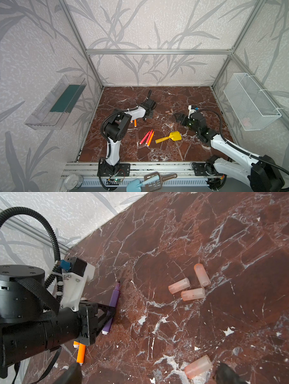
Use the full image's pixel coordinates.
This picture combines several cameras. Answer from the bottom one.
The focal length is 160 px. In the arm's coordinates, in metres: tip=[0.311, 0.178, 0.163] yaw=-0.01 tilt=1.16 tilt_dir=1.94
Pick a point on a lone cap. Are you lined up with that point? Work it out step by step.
Lone cap: at (198, 367)
Going straight down, the gripper lands at: (224, 376)
Error right in the picture ≈ -0.027 m
Error up in the picture ≈ 0.011 m
Picture right, in the arm's axes = (cos(yaw), sin(yaw)) = (cos(-0.01), sin(-0.01)) = (1.000, -0.010)
Picture up, in the arm's axes = (-sin(yaw), cos(yaw)) = (0.010, 1.000)
Move = error right * picture right + error up * picture up = -0.027 * (1.000, -0.010) + 0.011 * (0.010, 1.000) = (-0.027, 0.011) m
Goal = tip + move = (0.311, 0.178) + (-0.027, 0.011) = (0.284, 0.189) m
Distance to move = sqrt((-0.027)^2 + 0.011^2) = 0.029 m
Lined up (within 0.02 m)? 0.029 >= 0.02, so no
